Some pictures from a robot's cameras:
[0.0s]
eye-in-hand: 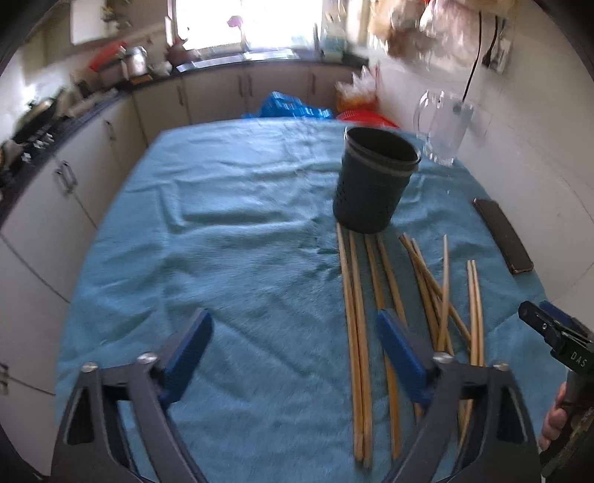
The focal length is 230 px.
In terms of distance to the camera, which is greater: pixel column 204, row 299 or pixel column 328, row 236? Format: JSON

{"value": "pixel column 328, row 236"}

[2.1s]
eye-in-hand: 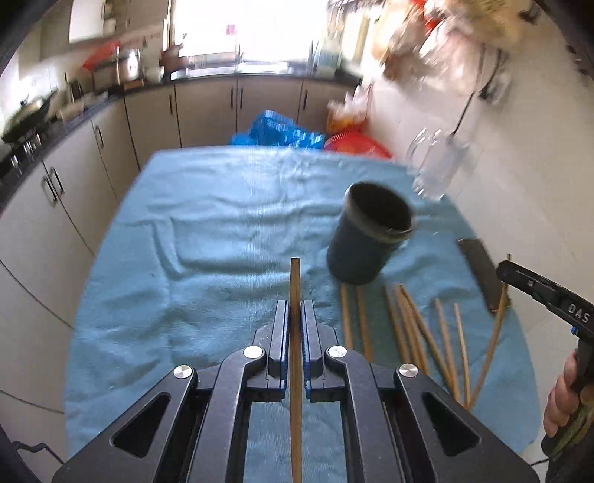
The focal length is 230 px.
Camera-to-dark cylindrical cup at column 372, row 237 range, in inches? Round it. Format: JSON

{"value_in": 8}

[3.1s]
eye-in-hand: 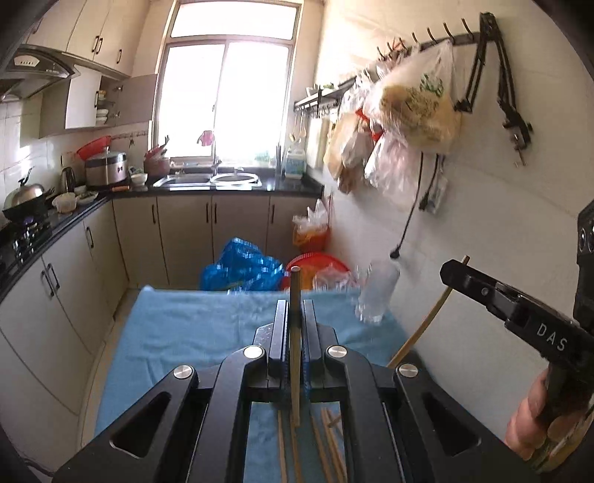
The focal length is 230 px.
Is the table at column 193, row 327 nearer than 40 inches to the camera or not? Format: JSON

{"value": true}

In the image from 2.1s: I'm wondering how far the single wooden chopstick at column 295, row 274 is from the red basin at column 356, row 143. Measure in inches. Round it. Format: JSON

{"value_in": 34}

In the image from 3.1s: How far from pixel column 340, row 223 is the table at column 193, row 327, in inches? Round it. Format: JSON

{"value_in": 37}

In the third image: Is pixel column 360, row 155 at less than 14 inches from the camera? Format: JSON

{"value": false}

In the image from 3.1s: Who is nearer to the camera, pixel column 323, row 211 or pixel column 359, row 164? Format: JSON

{"value": "pixel column 359, row 164"}

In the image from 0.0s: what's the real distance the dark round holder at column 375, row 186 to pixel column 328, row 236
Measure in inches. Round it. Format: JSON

{"value_in": 3}

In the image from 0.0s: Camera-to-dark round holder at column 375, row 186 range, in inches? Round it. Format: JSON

{"value_in": 8}

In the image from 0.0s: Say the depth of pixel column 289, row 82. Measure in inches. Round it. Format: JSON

{"value_in": 42}

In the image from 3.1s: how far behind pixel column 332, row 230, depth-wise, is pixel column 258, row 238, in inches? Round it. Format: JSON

{"value_in": 8}

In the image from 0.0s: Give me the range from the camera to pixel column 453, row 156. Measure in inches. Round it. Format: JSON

{"value_in": 15}

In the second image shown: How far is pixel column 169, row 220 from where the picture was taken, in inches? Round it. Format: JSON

{"value_in": 12}

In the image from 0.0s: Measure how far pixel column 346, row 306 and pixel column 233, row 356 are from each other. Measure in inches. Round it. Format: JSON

{"value_in": 4}

